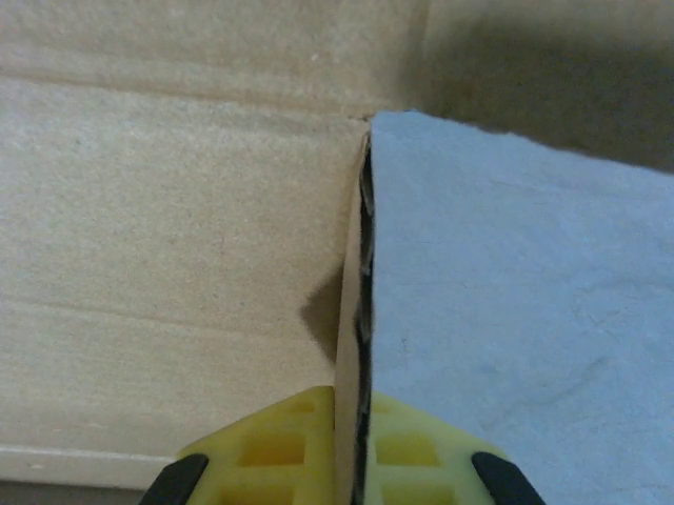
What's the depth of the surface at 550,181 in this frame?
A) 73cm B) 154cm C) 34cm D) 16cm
C
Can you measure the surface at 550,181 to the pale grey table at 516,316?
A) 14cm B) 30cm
A
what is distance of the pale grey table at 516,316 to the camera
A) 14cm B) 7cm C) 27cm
C
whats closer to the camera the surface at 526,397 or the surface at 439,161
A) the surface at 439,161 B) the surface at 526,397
B
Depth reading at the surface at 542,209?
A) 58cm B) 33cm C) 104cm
B
